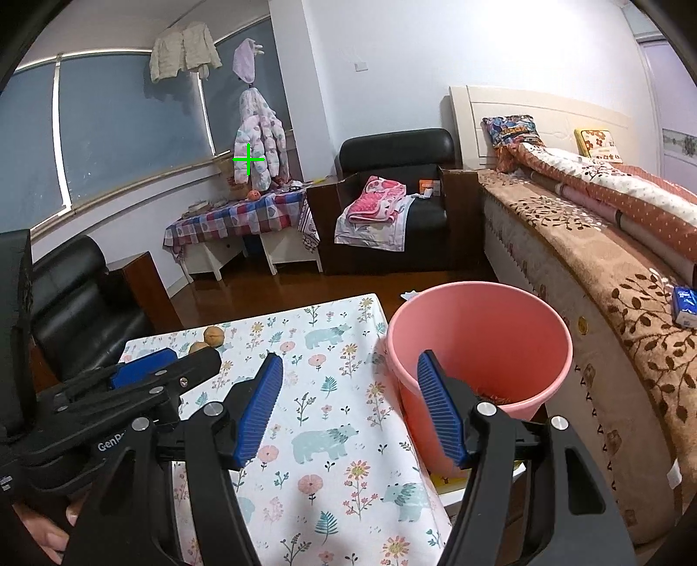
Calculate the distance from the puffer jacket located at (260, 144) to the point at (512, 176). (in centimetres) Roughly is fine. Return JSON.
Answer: {"value_cm": 156}
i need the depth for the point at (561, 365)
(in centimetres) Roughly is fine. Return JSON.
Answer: {"value_cm": 21}
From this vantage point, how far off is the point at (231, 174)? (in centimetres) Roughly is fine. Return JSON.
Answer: {"value_cm": 167}
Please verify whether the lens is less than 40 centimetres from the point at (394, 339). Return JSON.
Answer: {"value": true}
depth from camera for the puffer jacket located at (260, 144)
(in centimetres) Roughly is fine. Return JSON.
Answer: {"value_cm": 155}
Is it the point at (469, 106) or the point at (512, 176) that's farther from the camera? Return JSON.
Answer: {"value": "point at (469, 106)"}
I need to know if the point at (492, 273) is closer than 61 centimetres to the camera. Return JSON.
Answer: {"value": false}
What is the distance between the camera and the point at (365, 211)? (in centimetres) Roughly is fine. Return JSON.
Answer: {"value_cm": 129}
